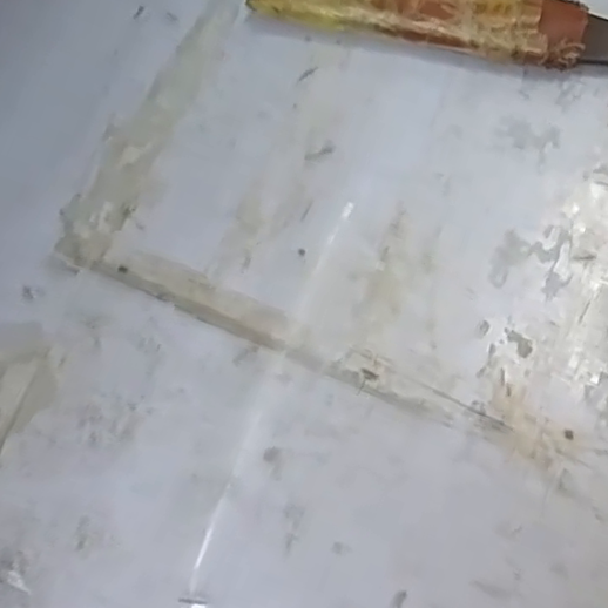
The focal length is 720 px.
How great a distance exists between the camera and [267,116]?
1.127ft

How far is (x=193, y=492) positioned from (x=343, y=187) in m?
0.139

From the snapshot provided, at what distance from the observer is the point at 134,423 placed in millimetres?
326

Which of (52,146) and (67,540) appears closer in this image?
(67,540)

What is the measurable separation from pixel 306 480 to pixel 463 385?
0.071 m

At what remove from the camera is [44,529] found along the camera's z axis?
1.070 ft

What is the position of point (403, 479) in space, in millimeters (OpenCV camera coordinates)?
(41, 68, 294)

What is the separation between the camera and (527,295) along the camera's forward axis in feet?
0.964

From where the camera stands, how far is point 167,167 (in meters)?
0.348

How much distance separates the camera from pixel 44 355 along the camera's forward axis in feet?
1.120

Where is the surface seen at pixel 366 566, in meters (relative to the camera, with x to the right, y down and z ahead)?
(0.027, 0.098, 0.290)

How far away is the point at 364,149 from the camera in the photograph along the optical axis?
1.079ft

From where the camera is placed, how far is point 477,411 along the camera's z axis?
0.291m

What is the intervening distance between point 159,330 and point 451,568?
0.504ft

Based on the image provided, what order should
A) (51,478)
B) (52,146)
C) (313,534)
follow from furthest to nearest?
1. (52,146)
2. (51,478)
3. (313,534)

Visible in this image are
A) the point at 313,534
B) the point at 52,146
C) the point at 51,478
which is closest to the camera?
the point at 313,534

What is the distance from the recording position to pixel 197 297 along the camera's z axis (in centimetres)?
33.1

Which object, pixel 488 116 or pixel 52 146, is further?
pixel 52 146

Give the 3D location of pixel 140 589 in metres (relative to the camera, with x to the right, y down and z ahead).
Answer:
(-0.057, 0.105, 0.311)

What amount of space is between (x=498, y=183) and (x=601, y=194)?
1.81 inches

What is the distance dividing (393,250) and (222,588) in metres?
0.145

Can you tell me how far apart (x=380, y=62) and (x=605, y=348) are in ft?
0.554
